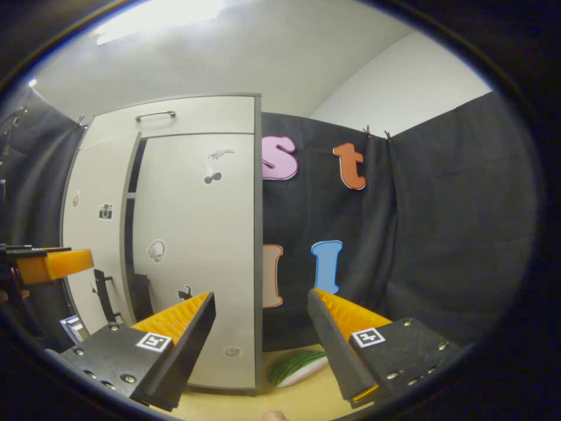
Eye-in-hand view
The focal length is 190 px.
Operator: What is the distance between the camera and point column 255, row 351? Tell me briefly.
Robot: 0.308 metres or so.
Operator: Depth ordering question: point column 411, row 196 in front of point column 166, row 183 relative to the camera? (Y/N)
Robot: N
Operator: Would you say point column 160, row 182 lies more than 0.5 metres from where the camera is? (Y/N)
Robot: N
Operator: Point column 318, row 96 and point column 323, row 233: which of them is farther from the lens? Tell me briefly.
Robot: Point column 318, row 96 sits farther back.
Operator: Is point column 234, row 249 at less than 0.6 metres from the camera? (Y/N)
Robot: Y
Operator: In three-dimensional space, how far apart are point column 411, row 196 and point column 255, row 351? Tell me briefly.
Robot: Looks like 0.914 metres.
